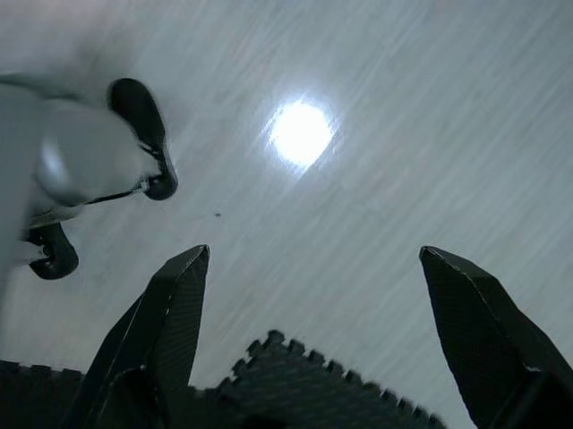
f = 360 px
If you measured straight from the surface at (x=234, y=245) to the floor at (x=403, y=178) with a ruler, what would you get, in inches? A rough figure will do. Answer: 13 inches
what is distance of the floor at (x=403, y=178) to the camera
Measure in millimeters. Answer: 630 millimeters
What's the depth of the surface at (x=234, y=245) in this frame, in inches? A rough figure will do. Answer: 25 inches
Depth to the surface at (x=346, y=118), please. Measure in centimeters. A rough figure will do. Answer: 60 centimeters
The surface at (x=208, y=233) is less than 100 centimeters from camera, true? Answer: yep
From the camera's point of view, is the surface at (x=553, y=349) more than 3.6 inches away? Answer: nope
